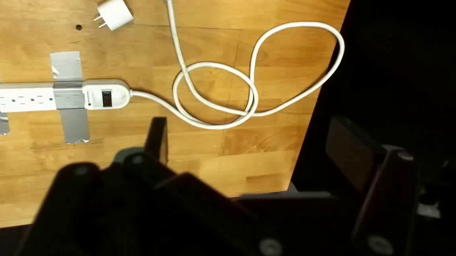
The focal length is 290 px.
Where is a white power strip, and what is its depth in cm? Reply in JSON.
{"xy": [26, 97], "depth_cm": 49.6}
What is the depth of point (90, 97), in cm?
52.5
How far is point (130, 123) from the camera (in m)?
0.602
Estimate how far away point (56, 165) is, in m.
0.611
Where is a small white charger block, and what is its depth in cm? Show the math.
Location: (115, 12)
Edges: (104, 0), (118, 27)
Span in the image = √((118 − 104)² + (27 − 0)²) = 30 px
Actual span ≈ 4.5 cm
Depth = focal length × actual span ÷ span in the image = 290 × 4.5 ÷ 30 = 43.5 cm
